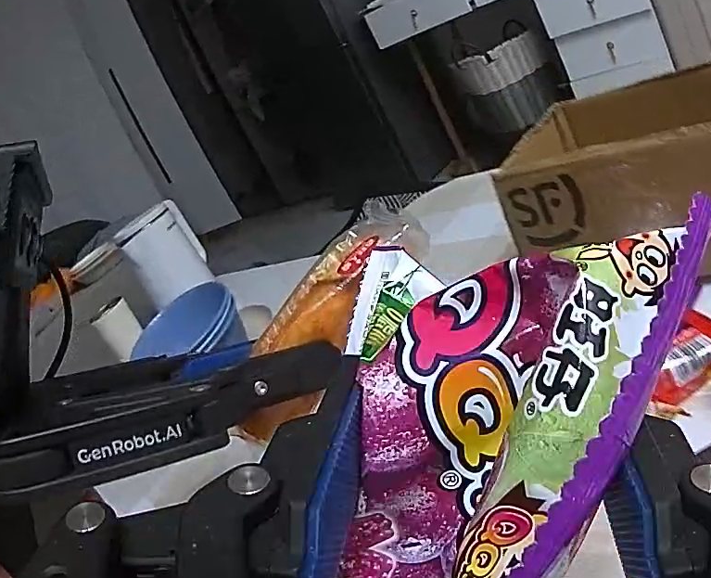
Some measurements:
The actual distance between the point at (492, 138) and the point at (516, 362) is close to 2.19 metres.
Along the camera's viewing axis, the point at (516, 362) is 0.11 metres out.
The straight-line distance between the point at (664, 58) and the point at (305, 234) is 1.81 metres.
